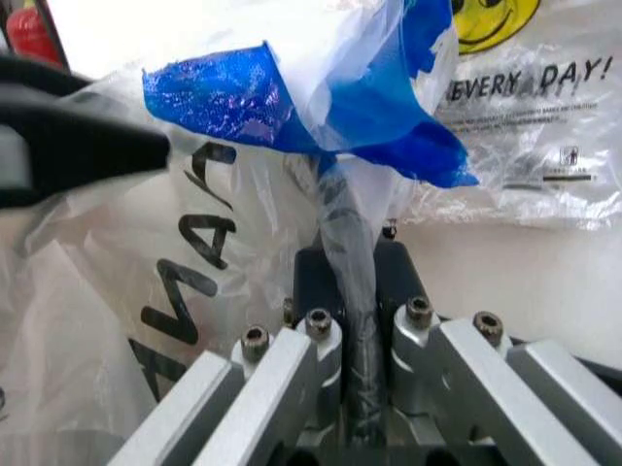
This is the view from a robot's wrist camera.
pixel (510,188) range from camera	0.325 m
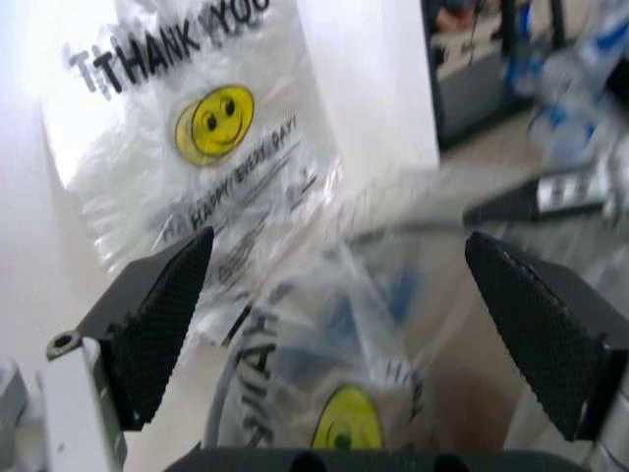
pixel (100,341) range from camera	0.070 m
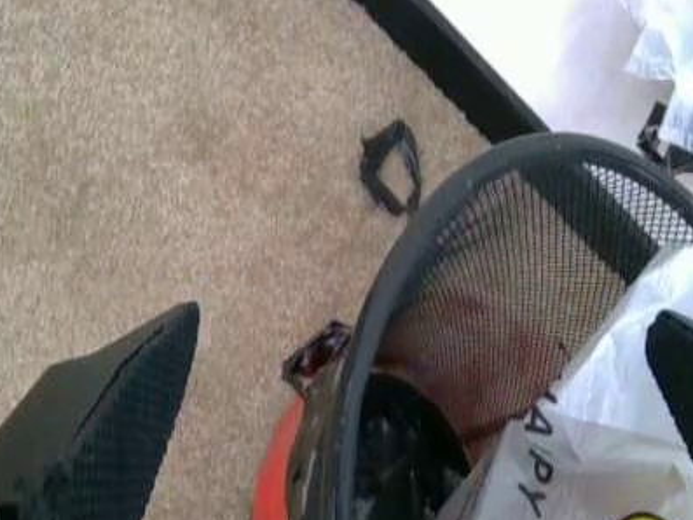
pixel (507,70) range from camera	0.484 m
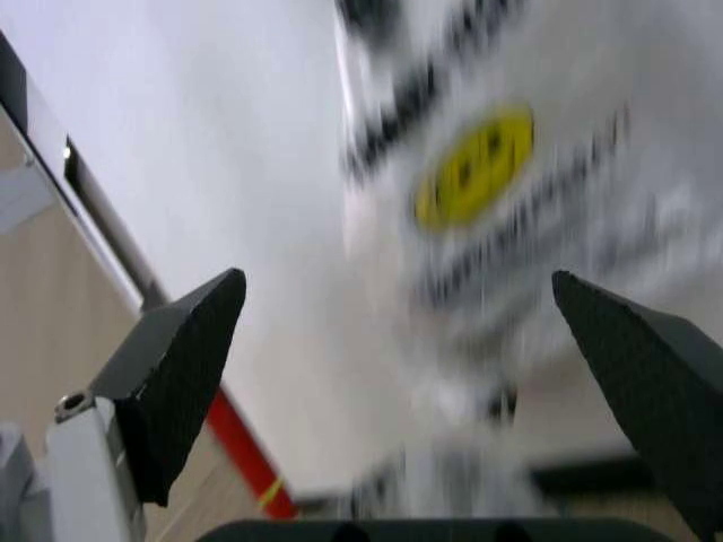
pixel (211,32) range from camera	0.519 m
